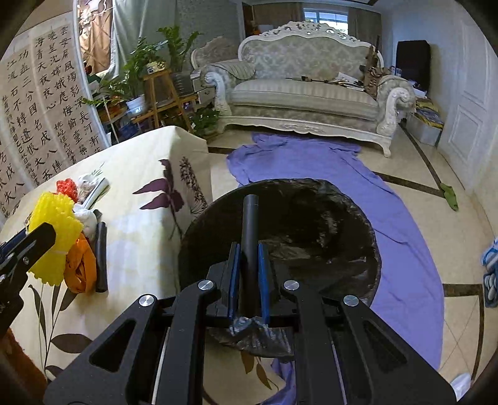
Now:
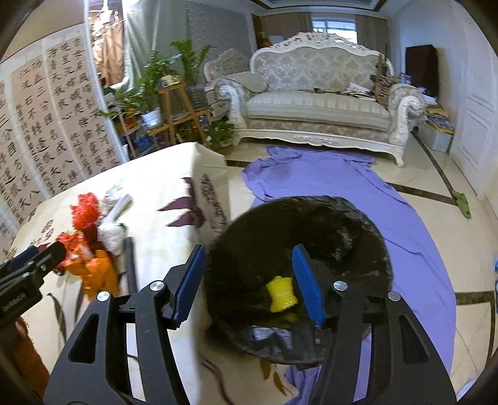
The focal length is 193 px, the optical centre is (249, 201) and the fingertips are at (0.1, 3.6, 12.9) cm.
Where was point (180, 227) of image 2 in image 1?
[154, 209]
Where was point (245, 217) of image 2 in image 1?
[223, 200]
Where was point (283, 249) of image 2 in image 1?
[264, 232]
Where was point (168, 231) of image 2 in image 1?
[142, 213]
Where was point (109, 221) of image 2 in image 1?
[85, 207]
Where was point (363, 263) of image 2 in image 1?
[349, 250]
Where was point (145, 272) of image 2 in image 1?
[118, 257]
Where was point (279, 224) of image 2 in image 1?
[260, 207]
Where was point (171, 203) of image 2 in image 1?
[145, 185]
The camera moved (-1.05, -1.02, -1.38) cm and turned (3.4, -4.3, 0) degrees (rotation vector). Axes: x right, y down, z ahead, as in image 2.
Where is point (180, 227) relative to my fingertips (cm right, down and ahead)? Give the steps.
Match in image 1: (154, 209)
Lens distortion: small
Without the rotation = (154, 209) rotated by (-3.4, 4.3, 0) degrees = (171, 220)
Disparity in x = 171 - 180 = -9 px, too small to triangulate
Depth by eye ≈ 22.7 cm
Right of the camera ≈ -8.6 cm
Down from the camera ≈ 3.3 cm
Offset = (right, down, depth) - fingertips = (-8.6, 3.3, 22.7) - (0.1, 3.6, 12.9) = (-8.7, -0.3, 9.8) cm
Would the fingertips close on that exact spot? no
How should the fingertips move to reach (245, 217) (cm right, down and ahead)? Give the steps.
Match in image 1: (223, 200)
Lens distortion: small
Without the rotation = (223, 200) rotated by (-3.4, 4.3, 0) degrees = (238, 211)
Disparity in x = 238 - 245 = -7 px, too small to triangulate
Depth by eye ≈ 33.0 cm
Right of the camera = (x - centre x) · depth / focal length = (245 - 249) · 33.0 / 193 = -0.7 cm
Down from the camera = (y - centre y) · depth / focal length = (217 - 201) · 33.0 / 193 = 2.7 cm
Offset = (right, down, depth) - fingertips = (-0.7, 2.7, 33.0) - (0.1, 3.6, 12.9) = (-0.8, -0.9, 20.1) cm
Would the fingertips close on that exact spot? no
